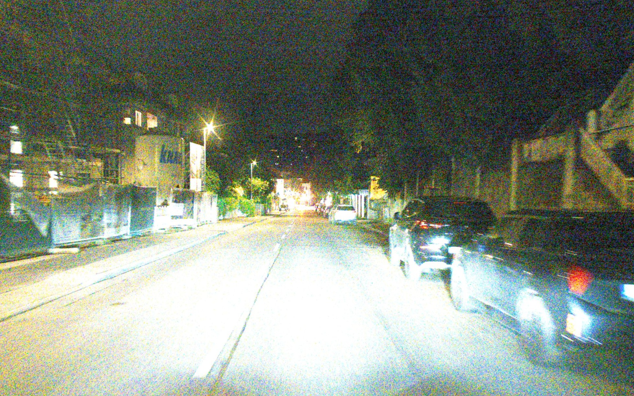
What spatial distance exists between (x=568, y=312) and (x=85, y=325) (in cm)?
550

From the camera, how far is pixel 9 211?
1258 cm

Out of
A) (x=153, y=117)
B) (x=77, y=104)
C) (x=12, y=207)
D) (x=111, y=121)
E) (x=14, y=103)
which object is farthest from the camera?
(x=153, y=117)

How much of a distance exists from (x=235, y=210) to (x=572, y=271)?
54.8m

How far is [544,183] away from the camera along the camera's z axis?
15308 mm

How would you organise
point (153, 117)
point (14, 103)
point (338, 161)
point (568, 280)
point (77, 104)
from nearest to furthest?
point (568, 280), point (14, 103), point (77, 104), point (153, 117), point (338, 161)

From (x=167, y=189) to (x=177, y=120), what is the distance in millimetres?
25212

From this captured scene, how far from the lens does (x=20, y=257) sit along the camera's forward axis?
13228 mm

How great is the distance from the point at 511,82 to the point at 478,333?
34.8 feet

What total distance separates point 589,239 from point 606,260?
366mm

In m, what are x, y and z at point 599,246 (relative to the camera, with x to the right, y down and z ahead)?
(2.57, 0.42, 5.08)

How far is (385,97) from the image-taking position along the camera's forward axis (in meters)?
24.0

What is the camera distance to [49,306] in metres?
8.37

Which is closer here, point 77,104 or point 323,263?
point 323,263

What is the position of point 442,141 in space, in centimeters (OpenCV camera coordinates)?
(449, -195, 2005)

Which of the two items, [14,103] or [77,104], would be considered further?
[77,104]

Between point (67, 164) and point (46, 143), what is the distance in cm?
552

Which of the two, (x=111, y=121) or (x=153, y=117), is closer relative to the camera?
(x=111, y=121)

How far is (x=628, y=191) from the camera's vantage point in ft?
41.2

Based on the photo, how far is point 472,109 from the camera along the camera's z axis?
55.4ft

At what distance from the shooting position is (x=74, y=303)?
340 inches

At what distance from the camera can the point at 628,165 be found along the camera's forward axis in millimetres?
13610

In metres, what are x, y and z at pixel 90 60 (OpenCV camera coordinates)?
(-11.45, -6.62, 28.26)
